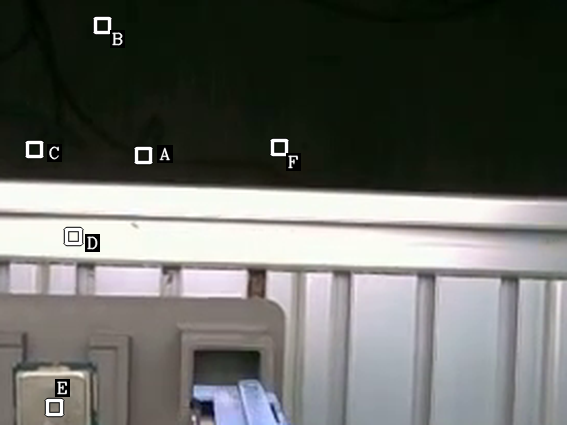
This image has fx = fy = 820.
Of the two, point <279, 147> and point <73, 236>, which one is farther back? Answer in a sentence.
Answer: Between point <279, 147> and point <73, 236>, the more distant from the lens is point <279, 147>.
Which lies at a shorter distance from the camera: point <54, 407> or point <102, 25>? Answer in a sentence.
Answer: When point <54, 407> and point <102, 25> are compared by distance to the camera, the closer is point <54, 407>.
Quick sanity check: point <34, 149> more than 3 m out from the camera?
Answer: No
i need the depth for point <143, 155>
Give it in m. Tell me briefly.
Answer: The depth of point <143, 155> is 1.199 m.
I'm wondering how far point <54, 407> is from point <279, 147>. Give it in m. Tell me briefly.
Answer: Going straight from point <279, 147> to point <54, 407> covers 0.896 m.
